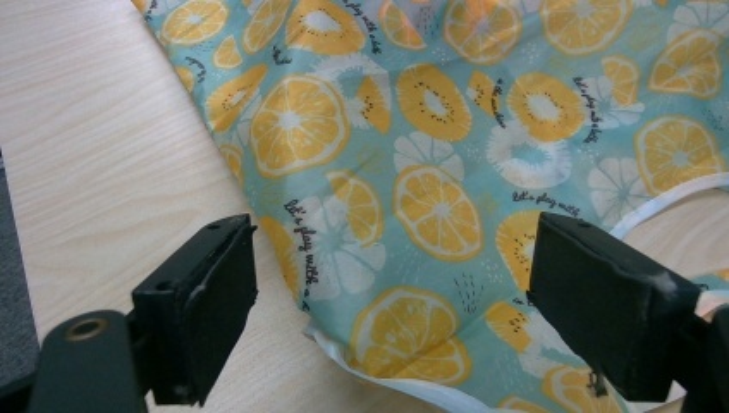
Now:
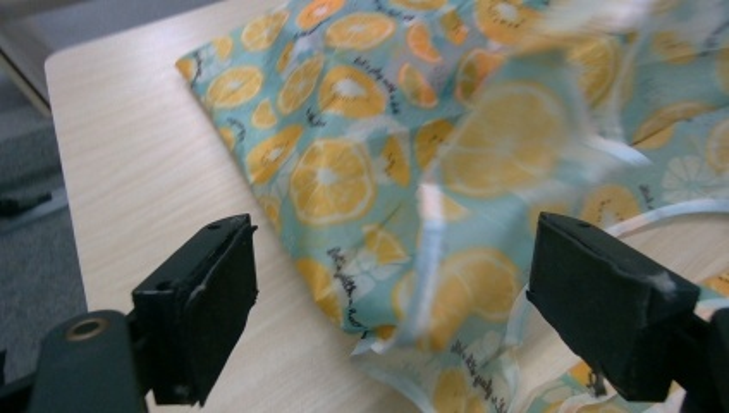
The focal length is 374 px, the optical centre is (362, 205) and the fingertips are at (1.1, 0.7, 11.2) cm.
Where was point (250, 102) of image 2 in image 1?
[212, 39]
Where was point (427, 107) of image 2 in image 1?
[412, 49]
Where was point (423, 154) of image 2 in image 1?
[407, 100]
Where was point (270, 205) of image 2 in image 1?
[232, 155]
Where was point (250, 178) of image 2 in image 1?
[210, 124]
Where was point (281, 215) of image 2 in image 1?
[243, 167]
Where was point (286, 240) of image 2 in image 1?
[249, 194]
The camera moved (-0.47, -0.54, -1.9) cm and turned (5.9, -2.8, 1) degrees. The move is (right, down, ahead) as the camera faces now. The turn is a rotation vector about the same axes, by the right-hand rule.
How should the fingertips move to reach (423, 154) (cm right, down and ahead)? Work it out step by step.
In image 1: (407, 100)
Lens distortion: small
Corrected for the turn = (407, 100) rotated by (-5.9, 2.8, -1) degrees = (423, 139)
Disparity in y = 139 - 154 = -15 px
Pixels from centre = 139 - 205 = -66 px
Depth = (focal length × move down - pixels from centre × move ahead) / disparity = (374 × (-0.54) - (-66) × (-1.9)) / (-15) = (-201.96 - 125.4) / (-15) = -327.36 / (-15) = 21.8 cm
Right of the camera = (x - centre x) × depth / focal length = (423 - 362) × 21.8 / 374 = 3.6 cm
Down from the camera = (y - centre y) × depth / focal length = (154 - 205) × 21.8 / 374 = -3.0 cm
Offset = (right, down, depth) - fingertips = (3.6, -3.0, 21.8) - (1.1, 0.7, 11.2) = (2.5, -3.7, 10.6) cm
Between the fingers? no
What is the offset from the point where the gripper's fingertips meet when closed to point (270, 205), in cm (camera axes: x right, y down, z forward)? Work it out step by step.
In image 1: (232, 155)
Lens distortion: small
Corrected for the turn = (232, 155) rotated by (-5.9, 2.8, -1) degrees = (253, 196)
Disparity in x = 253 - 270 = -17 px
Pixels from centre = 253 - 362 = -109 px
Depth = (focal length × move right - pixels from centre × move ahead) / disparity = (374 × (-0.47) - (-109) × (-1.9)) / (-17) = (-175.78 - 207.1) / (-17) = -382.88 / (-17) = 22.5 cm
Right of the camera = (x - centre x) × depth / focal length = (270 - 362) × 22.5 / 374 = -5.5 cm
Down from the camera = (y - centre y) × depth / focal length = (205 - 205) × 22.5 / 374 = 0.0 cm
Offset = (right, down, depth) - fingertips = (-5.5, 0.0, 22.5) - (1.1, 0.7, 11.2) = (-6.6, -0.7, 11.3) cm
Between the fingers? no
